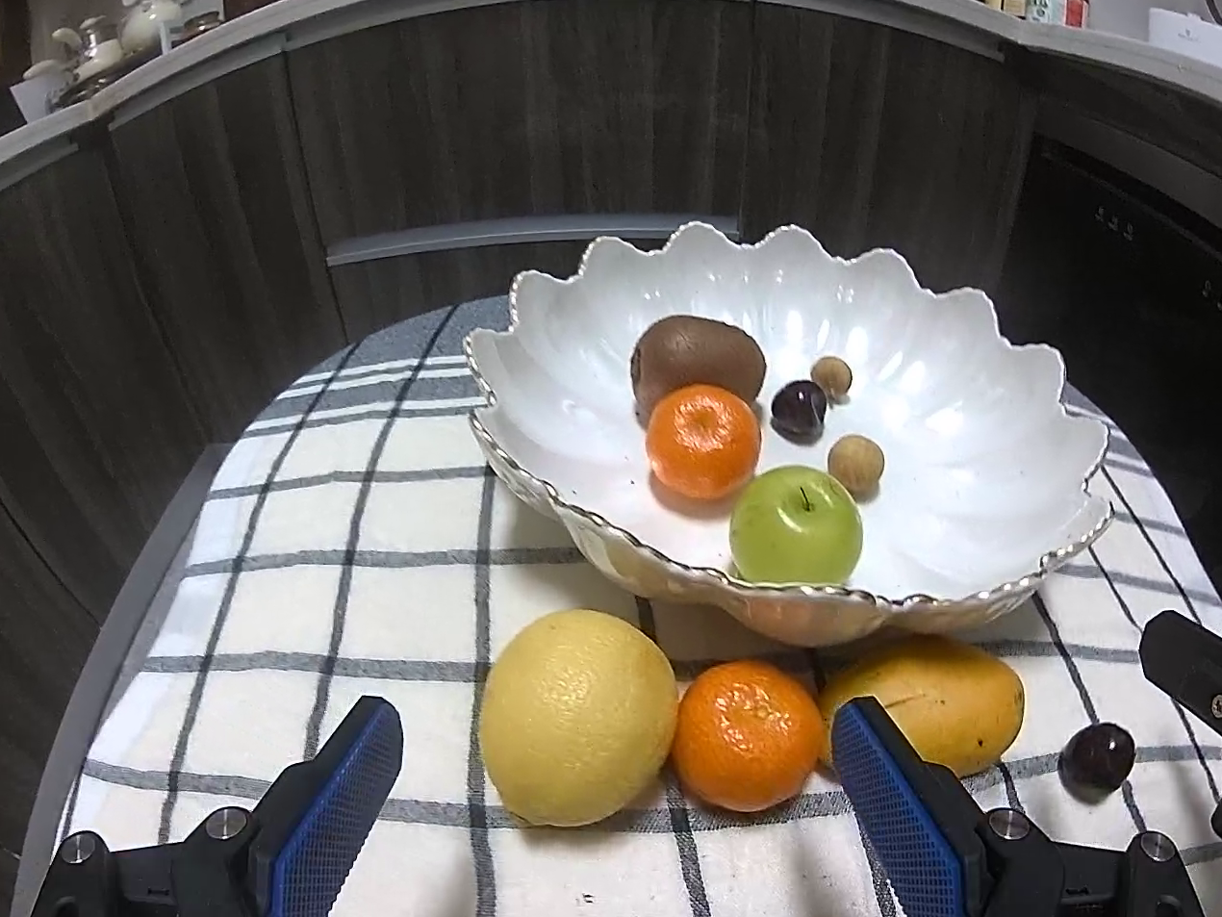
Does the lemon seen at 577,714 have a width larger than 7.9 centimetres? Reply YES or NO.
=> NO
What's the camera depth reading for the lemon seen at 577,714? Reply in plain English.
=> The lemon seen at 577,714 sits about 14.4 centimetres away.
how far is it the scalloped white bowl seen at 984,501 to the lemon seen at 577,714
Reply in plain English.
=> It comes to 21.5 centimetres.
